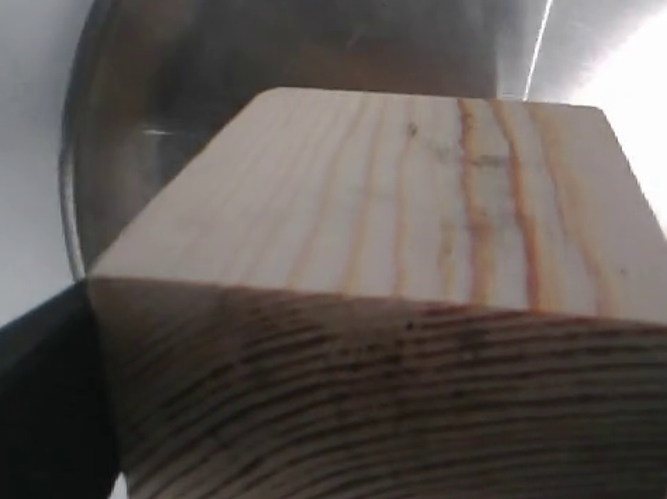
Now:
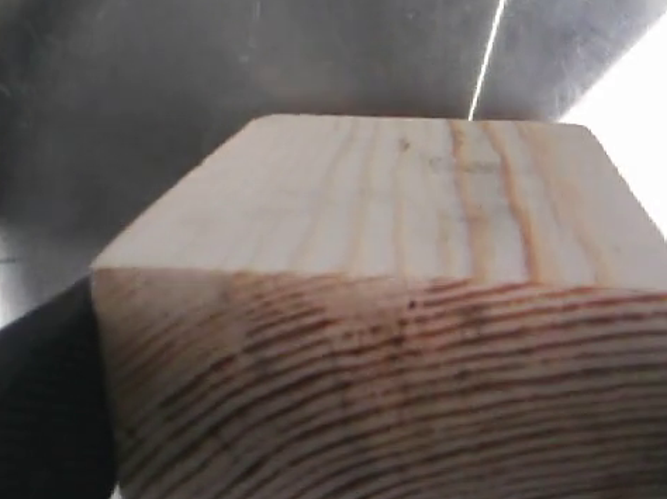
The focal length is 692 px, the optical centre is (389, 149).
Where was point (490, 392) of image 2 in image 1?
on the gripper
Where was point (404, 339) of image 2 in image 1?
moved
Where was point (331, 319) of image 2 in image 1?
moved
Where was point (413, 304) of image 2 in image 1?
moved
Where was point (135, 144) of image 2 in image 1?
[280, 60]
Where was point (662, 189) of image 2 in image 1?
out of view
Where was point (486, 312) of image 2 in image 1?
moved
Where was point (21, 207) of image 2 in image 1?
[179, 97]
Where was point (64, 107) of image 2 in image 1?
[229, 20]
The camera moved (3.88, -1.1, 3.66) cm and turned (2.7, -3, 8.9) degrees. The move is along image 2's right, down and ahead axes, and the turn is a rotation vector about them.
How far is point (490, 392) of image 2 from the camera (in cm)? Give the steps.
In image 1: it moves with the camera, so can't triangulate
Estimated depth ≈ 7.3 cm
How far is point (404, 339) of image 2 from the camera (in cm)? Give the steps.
In image 1: it moved, so can't triangulate
Estimated depth ≈ 8.3 cm
